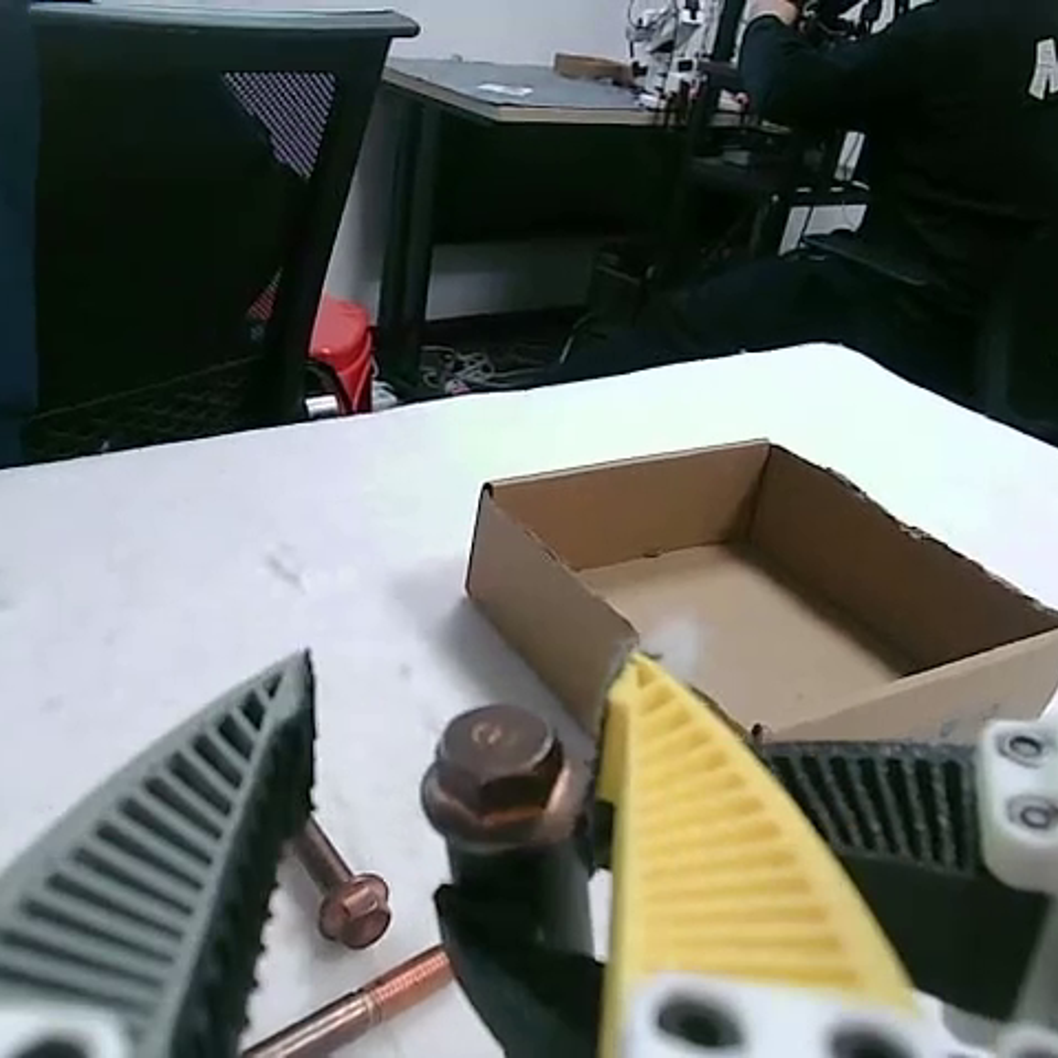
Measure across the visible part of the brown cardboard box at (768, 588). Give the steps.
Real size ≈ 19.6 cm
Endpoints: (470, 572), (1040, 604)
Apparent size = √((1040 − 470)² + (604 − 572)²) = 571 px
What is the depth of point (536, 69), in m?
2.099
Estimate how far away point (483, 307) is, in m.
2.229
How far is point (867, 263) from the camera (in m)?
1.439
